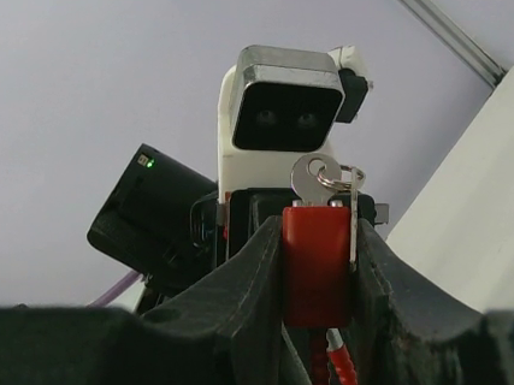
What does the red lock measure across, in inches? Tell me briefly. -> Looks like 0.6in.
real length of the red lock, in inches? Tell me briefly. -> close to 1.2in
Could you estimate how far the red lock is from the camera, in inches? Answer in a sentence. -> The camera is 4.8in from the red lock.
